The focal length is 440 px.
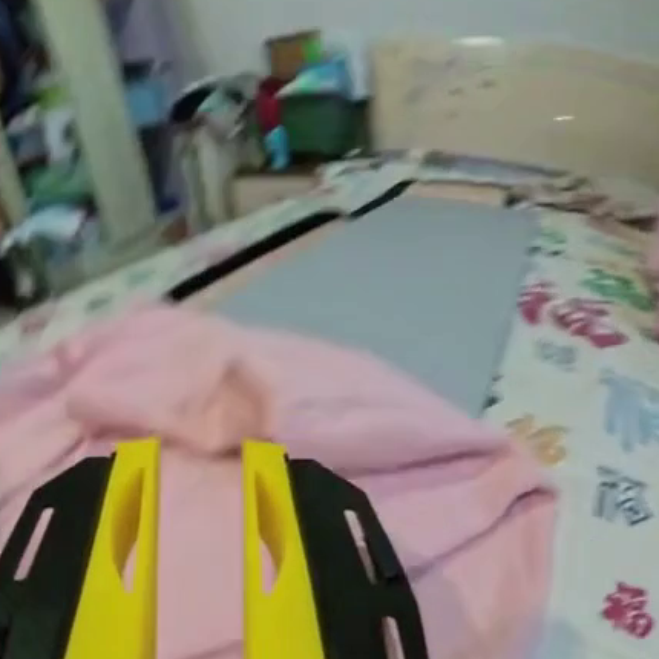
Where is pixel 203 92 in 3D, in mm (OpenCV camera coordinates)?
(-794, -1791, 3005)

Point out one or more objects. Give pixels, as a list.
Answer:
- grey board (413,290)
- pink sweatshirt (382,474)
- bed cover (642,443)

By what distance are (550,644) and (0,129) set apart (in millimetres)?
3761

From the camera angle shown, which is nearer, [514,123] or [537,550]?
[537,550]

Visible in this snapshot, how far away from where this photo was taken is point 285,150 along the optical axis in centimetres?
281.4

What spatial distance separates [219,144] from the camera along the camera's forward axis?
3.080m

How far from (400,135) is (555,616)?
297.1cm

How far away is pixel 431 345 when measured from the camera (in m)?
0.774

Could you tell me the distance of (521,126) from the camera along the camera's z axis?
2491mm

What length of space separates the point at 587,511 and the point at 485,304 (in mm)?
534

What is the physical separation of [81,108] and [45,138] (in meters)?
0.388

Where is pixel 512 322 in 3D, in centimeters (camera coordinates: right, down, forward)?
(36.5, -2.8, 87.1)

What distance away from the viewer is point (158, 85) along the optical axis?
361.2 cm

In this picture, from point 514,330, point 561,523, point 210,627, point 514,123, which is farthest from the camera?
point 514,123

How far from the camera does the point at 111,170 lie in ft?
10.686

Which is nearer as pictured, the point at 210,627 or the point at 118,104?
the point at 210,627

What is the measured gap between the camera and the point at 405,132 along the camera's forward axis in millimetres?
2861

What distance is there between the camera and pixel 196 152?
313.6 cm
